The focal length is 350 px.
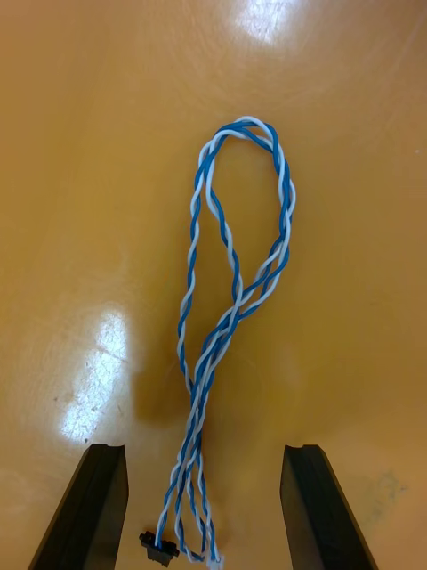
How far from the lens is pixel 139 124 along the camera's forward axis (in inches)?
3.69

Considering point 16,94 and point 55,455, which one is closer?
point 16,94

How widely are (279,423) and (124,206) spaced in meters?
0.084

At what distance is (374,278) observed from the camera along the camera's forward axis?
3.92 inches

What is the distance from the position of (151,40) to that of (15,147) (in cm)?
4.7

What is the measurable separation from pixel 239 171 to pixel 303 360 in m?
0.059

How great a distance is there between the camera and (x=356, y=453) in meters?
0.115

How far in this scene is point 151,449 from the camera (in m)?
0.121

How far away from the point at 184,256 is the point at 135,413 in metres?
0.056

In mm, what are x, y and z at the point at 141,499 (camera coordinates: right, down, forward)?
(-23, 79, 128)

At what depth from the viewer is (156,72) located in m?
0.090

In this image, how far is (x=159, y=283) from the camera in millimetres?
105

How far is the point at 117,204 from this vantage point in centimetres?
10.0

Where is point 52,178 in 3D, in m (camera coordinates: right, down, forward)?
(-0.044, -0.030, 0.099)

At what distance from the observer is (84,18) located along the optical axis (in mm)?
88

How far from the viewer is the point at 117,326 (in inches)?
4.32

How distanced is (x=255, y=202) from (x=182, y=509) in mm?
111

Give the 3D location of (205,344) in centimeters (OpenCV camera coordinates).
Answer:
(0.0, 1.8, 10.8)

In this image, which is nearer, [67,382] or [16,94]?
[16,94]

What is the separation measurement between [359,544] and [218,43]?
0.385ft
